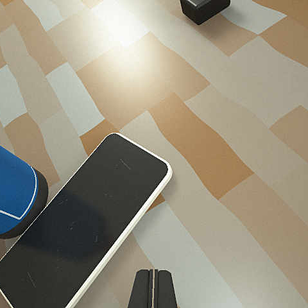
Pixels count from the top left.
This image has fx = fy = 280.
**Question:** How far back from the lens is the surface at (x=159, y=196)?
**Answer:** 22.8 centimeters.

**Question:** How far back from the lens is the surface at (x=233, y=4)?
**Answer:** 31.2 centimeters.

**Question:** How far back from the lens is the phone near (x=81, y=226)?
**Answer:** 22.6 centimeters.

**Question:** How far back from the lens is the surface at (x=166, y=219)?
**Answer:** 21.7 centimeters.

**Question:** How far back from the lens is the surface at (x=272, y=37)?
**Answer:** 27.3 centimeters.

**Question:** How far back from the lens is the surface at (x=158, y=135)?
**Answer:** 25.7 centimeters.

